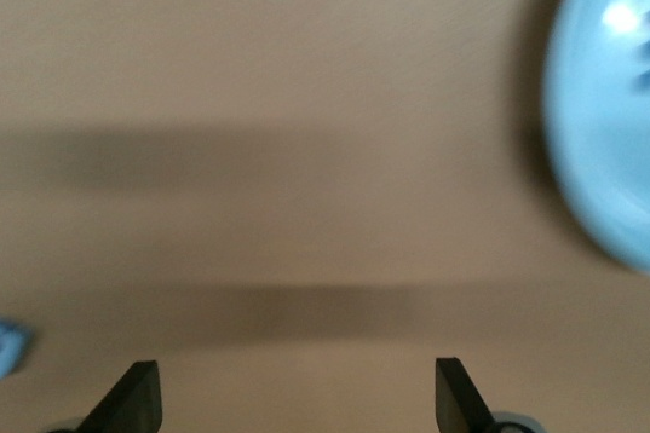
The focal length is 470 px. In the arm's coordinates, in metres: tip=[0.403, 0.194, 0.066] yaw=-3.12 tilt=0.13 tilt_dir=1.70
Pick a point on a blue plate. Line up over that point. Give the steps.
Blue plate: at (630, 84)
Where the gripper would land: (304, 281)
Error right in the picture ≈ 0.148 m
Error up in the picture ≈ 0.094 m
Picture right, in the arm's axes = (cos(yaw), sin(yaw)) = (cos(-3.12), sin(-3.12)) = (-1.000, -0.022)
Picture up, in the arm's axes = (-sin(yaw), cos(yaw)) = (0.022, -1.000)
Move = error right × picture right + error up × picture up = 0.148 × (-1.000, -0.022) + 0.094 × (0.022, -1.000) = (-0.146, -0.097) m
Target = tip + move = (0.403, 0.194) + (-0.146, -0.097) = (0.257, 0.097) m
Distance to move = √((-0.146)² + (-0.097)²) = 0.175 m
Lined up before moving (within 0.02 m)? 0.175 ≥ 0.02, so no
